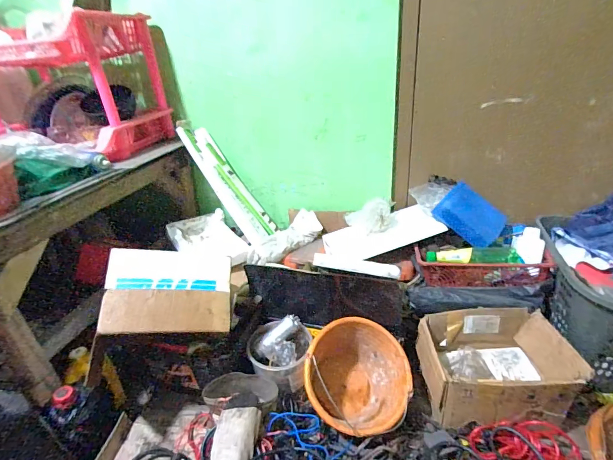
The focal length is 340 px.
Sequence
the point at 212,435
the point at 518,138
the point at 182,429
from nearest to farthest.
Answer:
the point at 212,435
the point at 182,429
the point at 518,138

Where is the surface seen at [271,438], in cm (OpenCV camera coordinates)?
(-7.6, 46.0, 74.7)

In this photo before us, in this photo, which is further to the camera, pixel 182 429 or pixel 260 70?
pixel 260 70

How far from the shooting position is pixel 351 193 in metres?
1.102

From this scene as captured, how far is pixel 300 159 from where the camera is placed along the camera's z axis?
1103 mm

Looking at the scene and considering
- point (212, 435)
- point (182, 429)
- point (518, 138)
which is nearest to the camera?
point (212, 435)

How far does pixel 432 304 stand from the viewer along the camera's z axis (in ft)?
2.925

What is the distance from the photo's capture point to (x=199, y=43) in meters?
0.971

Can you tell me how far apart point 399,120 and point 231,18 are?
0.540 metres

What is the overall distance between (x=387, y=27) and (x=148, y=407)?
1174 mm

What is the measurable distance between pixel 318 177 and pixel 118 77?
0.703m

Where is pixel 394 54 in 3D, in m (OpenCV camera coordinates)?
(0.238, -0.474, 0.924)

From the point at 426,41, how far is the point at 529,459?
1005mm

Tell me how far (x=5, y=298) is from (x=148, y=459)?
491 millimetres

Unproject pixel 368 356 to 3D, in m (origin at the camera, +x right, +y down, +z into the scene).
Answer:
(0.166, 0.337, 0.906)

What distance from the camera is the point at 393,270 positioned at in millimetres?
759

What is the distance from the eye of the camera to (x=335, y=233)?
1.036 meters

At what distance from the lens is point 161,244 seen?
3.740 feet

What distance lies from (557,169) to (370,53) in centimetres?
61.9

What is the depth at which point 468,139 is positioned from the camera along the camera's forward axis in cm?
98.2

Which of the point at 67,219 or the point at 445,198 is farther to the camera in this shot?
the point at 445,198

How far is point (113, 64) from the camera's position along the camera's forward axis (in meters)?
1.059

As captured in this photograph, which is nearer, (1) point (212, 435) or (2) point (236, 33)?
(1) point (212, 435)
